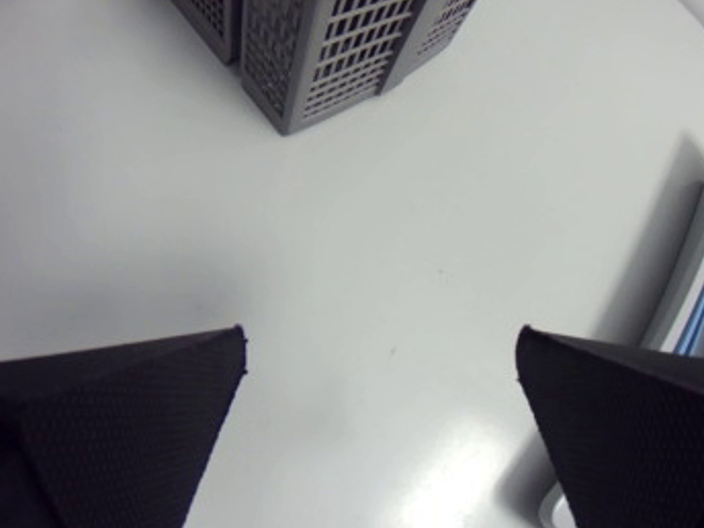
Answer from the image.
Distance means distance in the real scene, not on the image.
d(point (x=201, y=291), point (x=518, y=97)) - 24.7 cm.
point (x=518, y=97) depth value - 30.2 cm.
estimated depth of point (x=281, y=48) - 19.5 cm.
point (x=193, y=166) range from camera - 23.8 cm.
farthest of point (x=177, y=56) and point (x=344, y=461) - Point (x=177, y=56).
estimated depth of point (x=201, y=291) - 22.2 cm.
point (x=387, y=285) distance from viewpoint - 24.3 cm.
